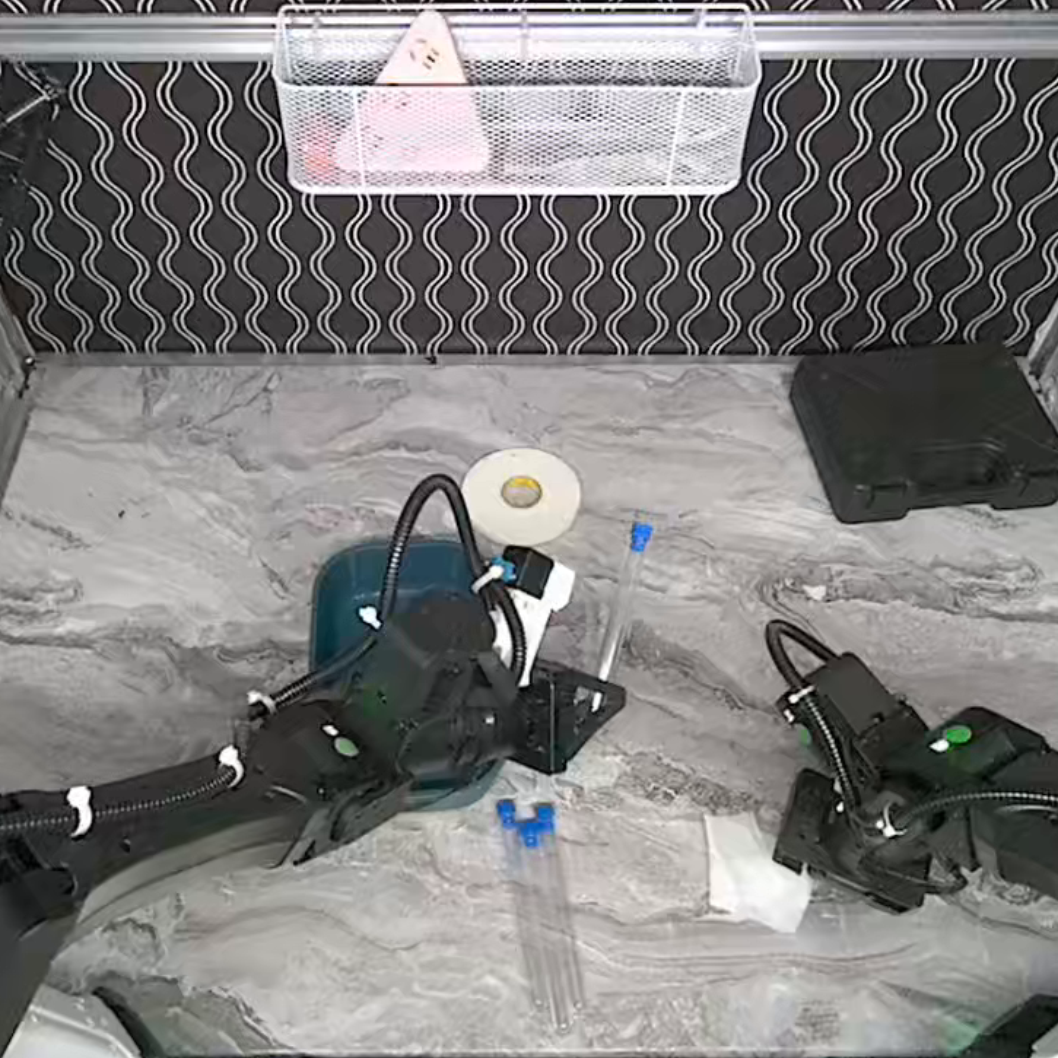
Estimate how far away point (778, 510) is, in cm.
111.2
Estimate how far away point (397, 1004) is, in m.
0.817
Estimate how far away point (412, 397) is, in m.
1.201
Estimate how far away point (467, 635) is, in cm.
65.4
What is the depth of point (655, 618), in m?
1.030
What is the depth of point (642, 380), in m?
1.222
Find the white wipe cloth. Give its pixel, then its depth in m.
(742, 877), 0.849 m
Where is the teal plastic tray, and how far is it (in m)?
(349, 578), 0.986 m
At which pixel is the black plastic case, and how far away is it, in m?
(896, 429), 1.098 m
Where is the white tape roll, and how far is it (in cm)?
(514, 498), 110.9 cm
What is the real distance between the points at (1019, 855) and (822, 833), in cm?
20.7
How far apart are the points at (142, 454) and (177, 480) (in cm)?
6.1
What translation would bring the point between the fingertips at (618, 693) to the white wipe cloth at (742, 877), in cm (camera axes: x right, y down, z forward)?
10.2, 15.2, 4.1
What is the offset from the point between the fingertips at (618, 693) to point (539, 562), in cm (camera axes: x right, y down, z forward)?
-6.1, -10.2, -5.1
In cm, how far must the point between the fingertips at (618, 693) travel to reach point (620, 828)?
16.0
